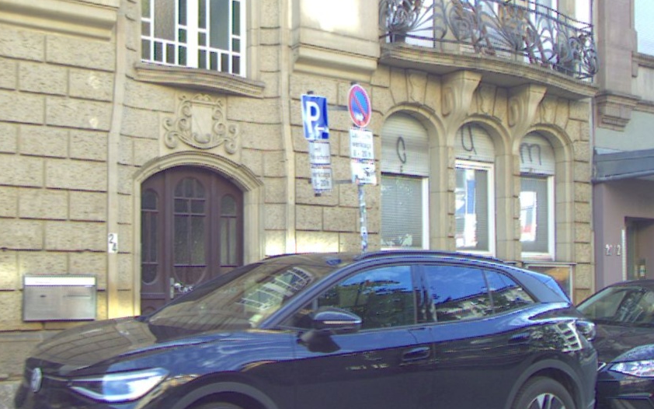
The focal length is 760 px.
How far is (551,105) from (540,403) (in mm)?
7896

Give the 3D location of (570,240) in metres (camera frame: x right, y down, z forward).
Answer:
(3.78, 0.59, 13.16)

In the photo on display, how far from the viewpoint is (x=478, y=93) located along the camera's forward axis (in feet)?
39.4

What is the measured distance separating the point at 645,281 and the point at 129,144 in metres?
10.0

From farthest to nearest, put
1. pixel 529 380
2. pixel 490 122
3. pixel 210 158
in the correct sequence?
pixel 490 122 > pixel 210 158 > pixel 529 380

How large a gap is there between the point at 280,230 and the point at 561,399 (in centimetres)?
424

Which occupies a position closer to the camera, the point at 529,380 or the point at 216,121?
the point at 529,380

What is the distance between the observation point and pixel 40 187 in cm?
752

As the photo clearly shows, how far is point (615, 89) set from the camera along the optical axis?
543 inches

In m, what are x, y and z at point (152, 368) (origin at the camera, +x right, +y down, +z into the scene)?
(-0.96, 0.87, 4.07)

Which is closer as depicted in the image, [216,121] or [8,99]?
[8,99]

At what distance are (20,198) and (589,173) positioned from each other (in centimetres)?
946

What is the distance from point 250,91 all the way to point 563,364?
16.2 feet

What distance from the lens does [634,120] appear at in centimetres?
1445

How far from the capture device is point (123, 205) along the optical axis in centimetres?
825

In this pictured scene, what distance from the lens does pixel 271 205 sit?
948cm

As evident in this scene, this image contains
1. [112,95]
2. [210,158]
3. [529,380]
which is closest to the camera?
[529,380]

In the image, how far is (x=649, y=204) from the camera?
1442 cm

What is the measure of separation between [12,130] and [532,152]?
28.1 ft

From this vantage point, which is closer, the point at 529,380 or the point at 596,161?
the point at 529,380

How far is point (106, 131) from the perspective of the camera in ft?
26.3

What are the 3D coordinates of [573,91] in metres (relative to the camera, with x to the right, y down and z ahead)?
(3.77, -1.68, 13.18)

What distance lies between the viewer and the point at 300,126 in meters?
7.63
